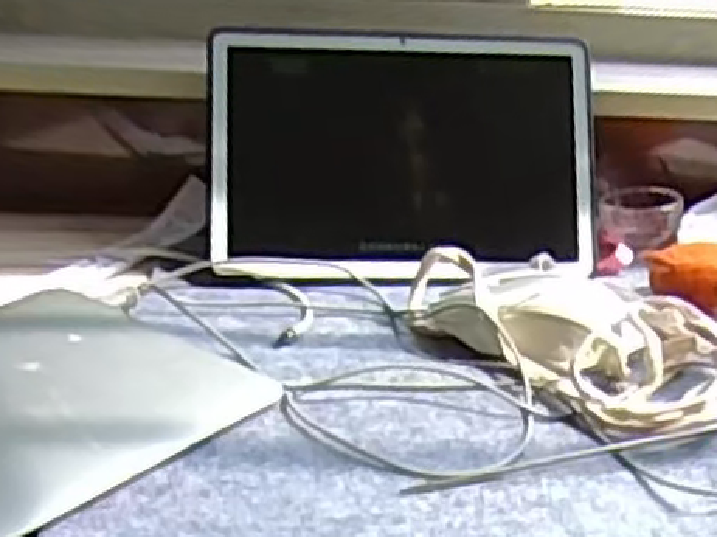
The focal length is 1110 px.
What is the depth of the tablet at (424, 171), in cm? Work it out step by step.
Edge pixels: (208, 153), (593, 153)
Real size ≈ 24.2 cm
Apparent size = 593 − 208 = 385 px
Depth = focal length × real size / apparent size = 1110 × 24.2 / 385 = 69.8 cm
